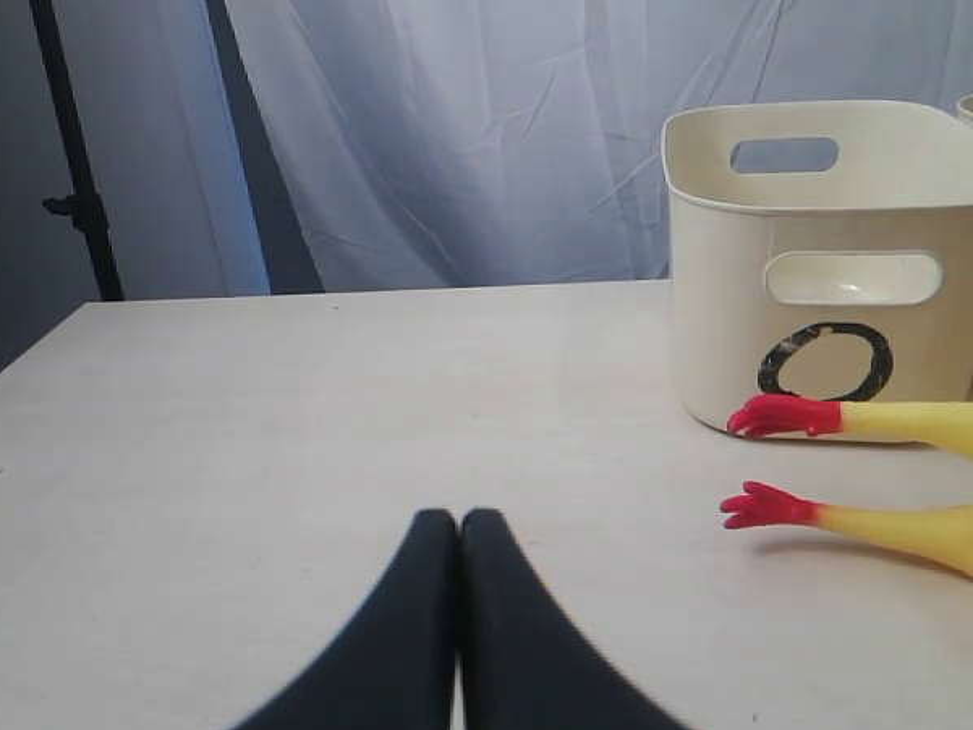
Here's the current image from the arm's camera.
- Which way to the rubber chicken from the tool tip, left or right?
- right
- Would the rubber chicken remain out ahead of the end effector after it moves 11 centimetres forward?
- yes
